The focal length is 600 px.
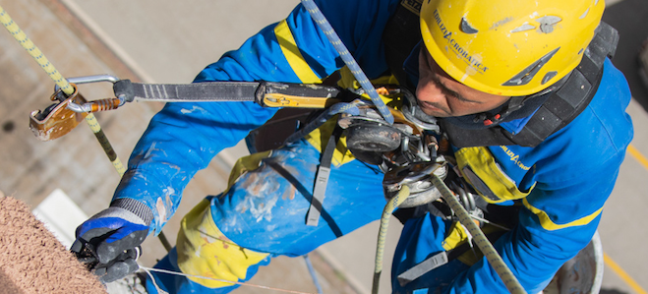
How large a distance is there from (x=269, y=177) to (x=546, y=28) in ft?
5.05

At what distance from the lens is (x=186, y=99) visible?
2413mm

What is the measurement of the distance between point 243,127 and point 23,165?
427cm

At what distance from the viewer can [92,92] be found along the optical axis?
20.8 feet

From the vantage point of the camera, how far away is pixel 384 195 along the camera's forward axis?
3.16 metres

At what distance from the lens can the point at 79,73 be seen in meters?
6.79

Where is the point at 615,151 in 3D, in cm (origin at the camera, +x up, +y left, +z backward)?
(-2, -128, -265)

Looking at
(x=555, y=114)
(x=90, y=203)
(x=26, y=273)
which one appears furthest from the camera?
(x=90, y=203)

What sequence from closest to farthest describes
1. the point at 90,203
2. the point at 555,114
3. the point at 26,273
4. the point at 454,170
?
the point at 26,273
the point at 555,114
the point at 454,170
the point at 90,203

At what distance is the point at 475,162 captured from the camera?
2.85 meters

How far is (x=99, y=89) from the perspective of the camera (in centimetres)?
642

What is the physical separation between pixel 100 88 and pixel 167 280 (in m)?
3.74

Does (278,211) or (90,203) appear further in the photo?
(90,203)

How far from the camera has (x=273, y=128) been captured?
3555mm

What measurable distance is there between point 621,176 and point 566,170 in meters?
5.62

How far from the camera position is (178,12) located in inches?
279

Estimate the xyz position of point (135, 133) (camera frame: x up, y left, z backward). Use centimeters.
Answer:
(14, 198, -634)

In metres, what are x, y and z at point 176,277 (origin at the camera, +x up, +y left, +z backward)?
(-0.72, 0.81, -3.25)

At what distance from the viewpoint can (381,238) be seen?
2.74 m

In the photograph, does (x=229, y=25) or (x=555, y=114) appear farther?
(x=229, y=25)

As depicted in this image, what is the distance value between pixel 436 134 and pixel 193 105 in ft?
3.79

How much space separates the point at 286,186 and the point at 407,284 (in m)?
0.83

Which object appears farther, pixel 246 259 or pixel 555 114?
pixel 246 259
